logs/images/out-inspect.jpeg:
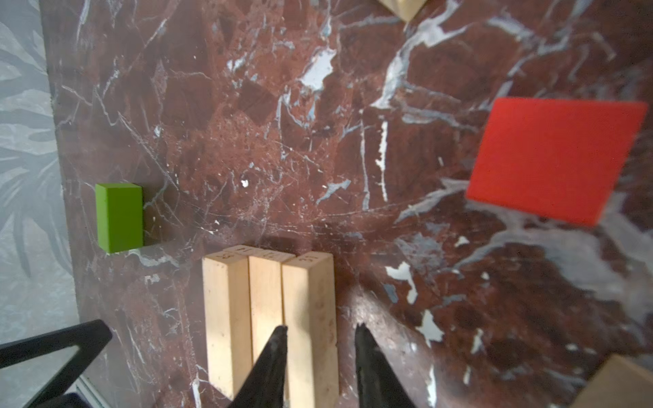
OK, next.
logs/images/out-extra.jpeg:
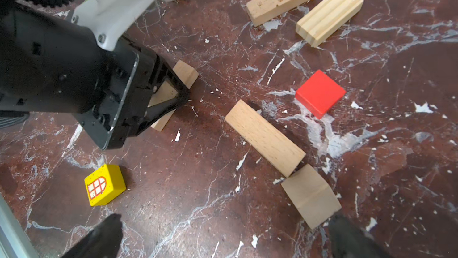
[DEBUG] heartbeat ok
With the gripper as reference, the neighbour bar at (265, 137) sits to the right.
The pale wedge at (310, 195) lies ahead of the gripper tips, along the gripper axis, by 5.1 cm.
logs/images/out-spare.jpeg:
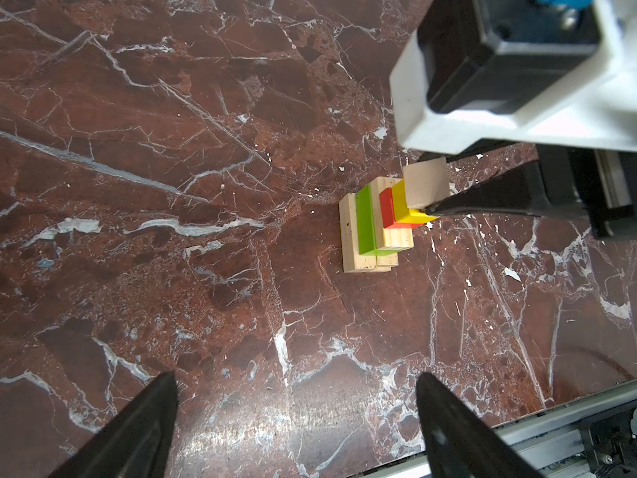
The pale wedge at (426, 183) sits 15.5 cm from the gripper's fingertips.
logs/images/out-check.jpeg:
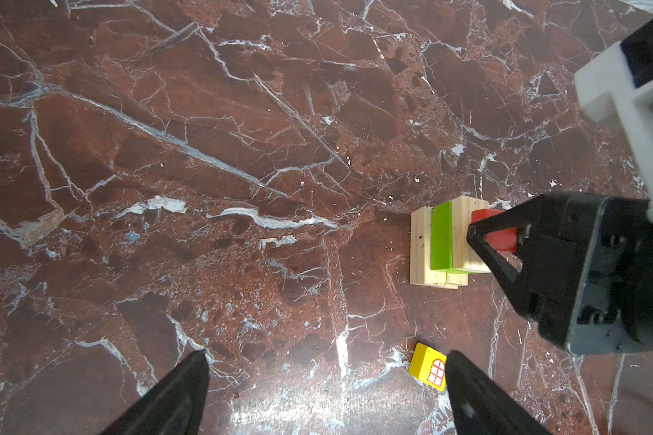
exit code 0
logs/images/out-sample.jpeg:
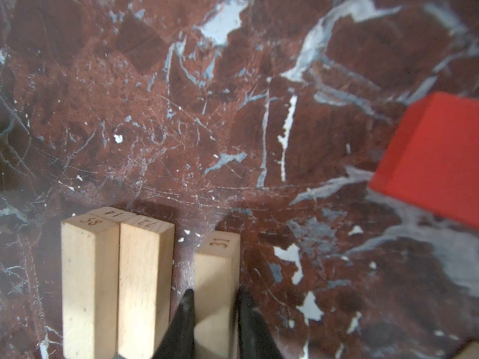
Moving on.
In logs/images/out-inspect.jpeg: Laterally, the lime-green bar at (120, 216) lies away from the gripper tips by 19.1 cm left.
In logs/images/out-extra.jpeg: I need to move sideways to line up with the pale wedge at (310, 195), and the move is 6.8 cm right.
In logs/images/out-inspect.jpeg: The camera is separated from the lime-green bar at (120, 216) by 22.4 cm.
